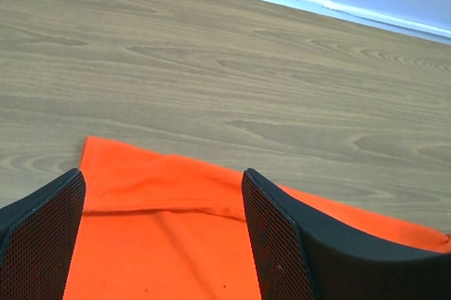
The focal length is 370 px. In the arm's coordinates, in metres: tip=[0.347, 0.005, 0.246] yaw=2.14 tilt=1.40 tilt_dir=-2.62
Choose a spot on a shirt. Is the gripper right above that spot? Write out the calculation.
Shirt: at (165, 267)
Where the gripper would land: (107, 263)
Gap right in the image ≈ 0.057 m
Gap up in the image ≈ -0.001 m
Image right, in the arm's axes = (cos(yaw), sin(yaw)) = (cos(2.14), sin(2.14)) = (-0.539, 0.842)
Image up, in the arm's axes = (-sin(yaw), cos(yaw)) = (-0.842, -0.539)
Move = gap right × image right + gap up × image up = 0.057 × (-0.539, 0.842) + (-0.001) × (-0.842, -0.539) = (-0.030, 0.049) m
Target = tip + move = (0.347, 0.005) + (-0.030, 0.049) = (0.317, 0.054) m
Distance to move = √((-0.030)² + 0.049²) = 0.057 m
Lined up (within 0.02 m)? 0.057 ≥ 0.02, so no
